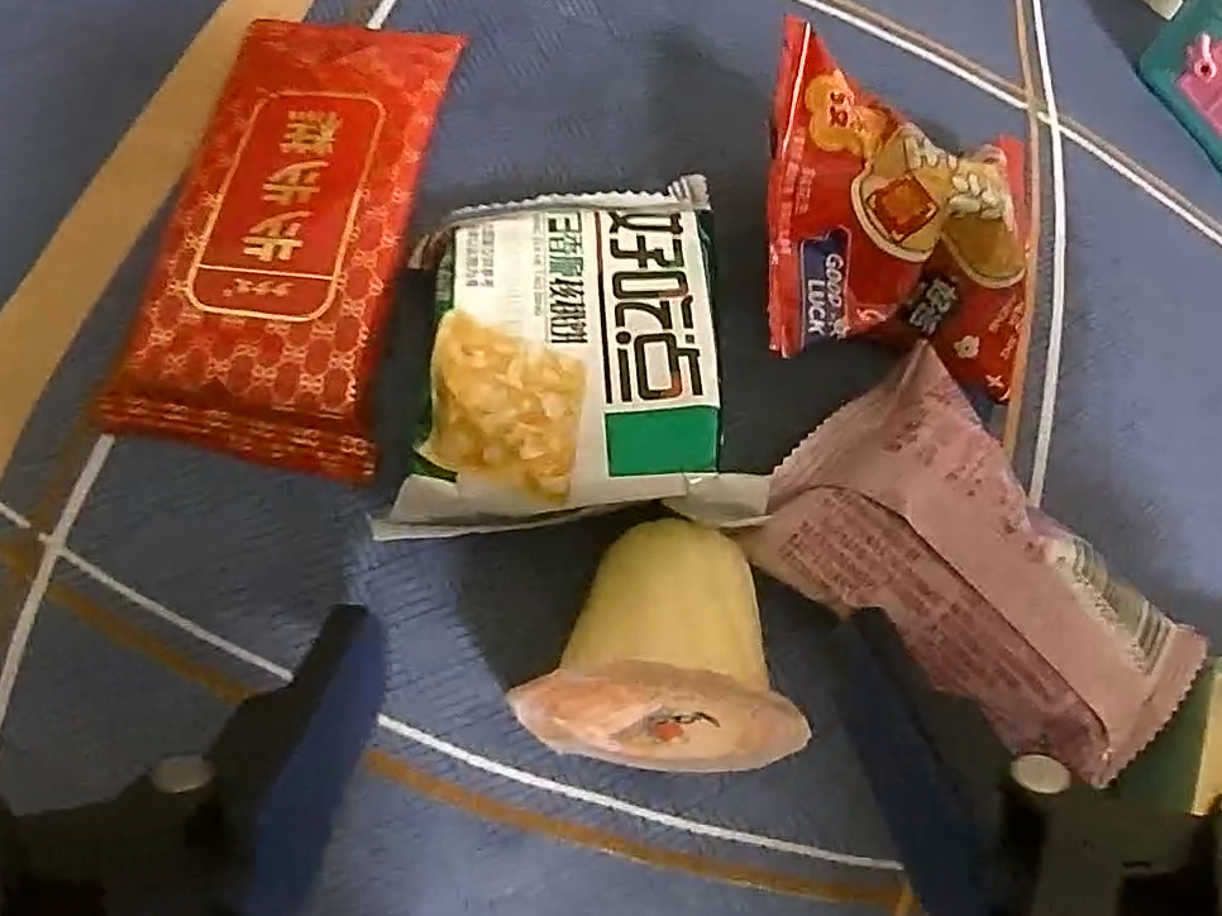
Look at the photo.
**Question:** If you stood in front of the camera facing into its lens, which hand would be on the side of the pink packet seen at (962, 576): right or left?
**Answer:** left

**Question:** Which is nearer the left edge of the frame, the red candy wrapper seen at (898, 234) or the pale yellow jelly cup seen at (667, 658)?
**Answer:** the pale yellow jelly cup

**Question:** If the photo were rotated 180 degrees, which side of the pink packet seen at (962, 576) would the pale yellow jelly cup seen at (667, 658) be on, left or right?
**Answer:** right

